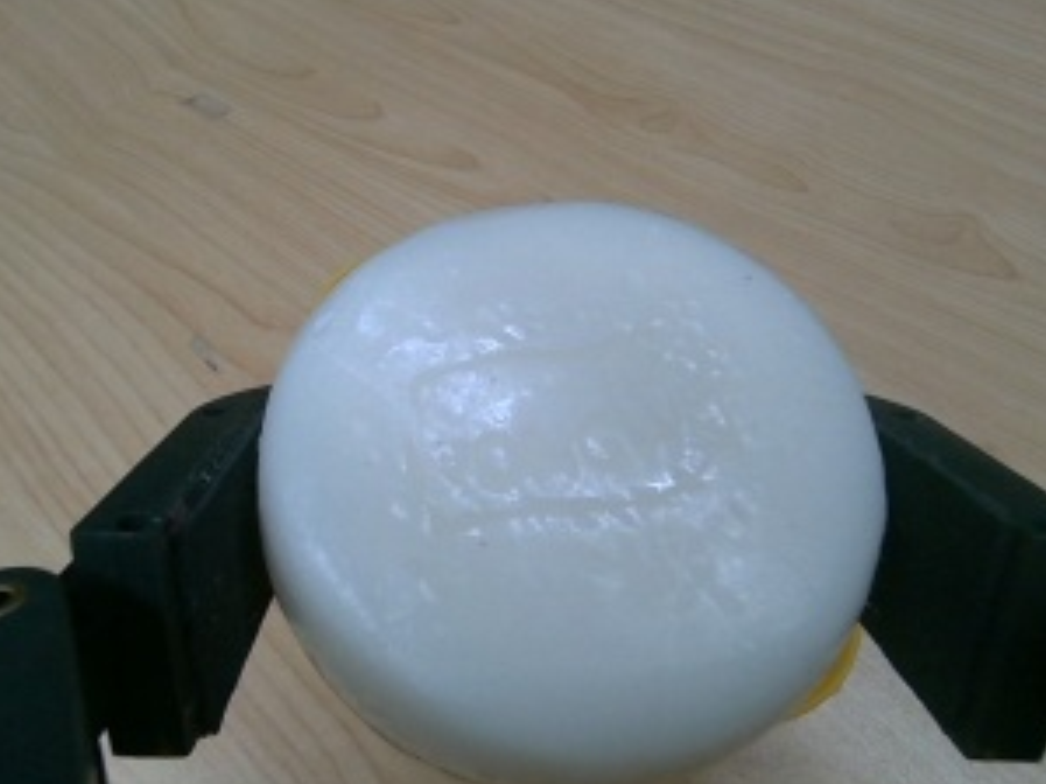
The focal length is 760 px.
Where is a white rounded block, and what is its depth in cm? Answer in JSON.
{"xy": [571, 470], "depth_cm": 7.3}
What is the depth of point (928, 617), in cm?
7.7
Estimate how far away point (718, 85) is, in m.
0.29
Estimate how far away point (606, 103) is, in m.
0.29
